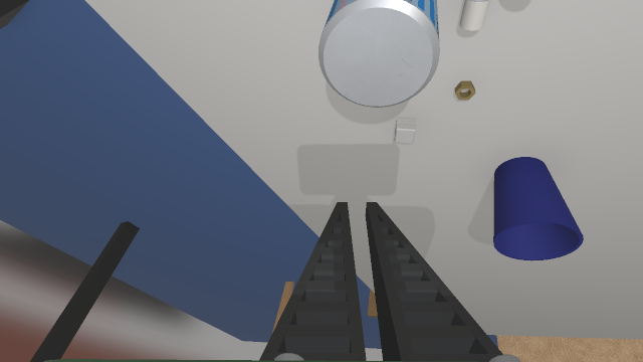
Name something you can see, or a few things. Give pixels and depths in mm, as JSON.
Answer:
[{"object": "can", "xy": [380, 49], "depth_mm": 199}, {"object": "nut", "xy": [467, 94], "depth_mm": 329}, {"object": "cup", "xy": [528, 204], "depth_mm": 333}]

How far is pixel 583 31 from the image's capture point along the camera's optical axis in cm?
27.1

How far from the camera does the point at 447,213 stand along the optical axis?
48.8cm

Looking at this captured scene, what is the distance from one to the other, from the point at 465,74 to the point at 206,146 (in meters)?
1.724

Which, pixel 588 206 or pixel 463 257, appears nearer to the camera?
pixel 588 206

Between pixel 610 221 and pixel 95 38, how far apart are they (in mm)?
1800

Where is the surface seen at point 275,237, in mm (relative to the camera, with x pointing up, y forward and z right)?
(-430, 2542, -346)

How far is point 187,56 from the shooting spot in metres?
0.362

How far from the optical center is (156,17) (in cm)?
33.3

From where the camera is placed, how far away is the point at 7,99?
1.863m

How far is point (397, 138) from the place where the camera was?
368 mm

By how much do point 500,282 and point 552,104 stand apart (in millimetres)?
404

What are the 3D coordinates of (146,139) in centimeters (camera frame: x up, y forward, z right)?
(23.7, 190.9, -99.6)

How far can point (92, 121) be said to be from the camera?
1.873 metres

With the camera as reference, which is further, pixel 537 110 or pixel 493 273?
pixel 493 273

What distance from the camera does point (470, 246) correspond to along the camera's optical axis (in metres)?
0.544

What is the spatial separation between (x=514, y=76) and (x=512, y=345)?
96.5 centimetres

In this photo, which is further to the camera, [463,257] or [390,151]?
[463,257]
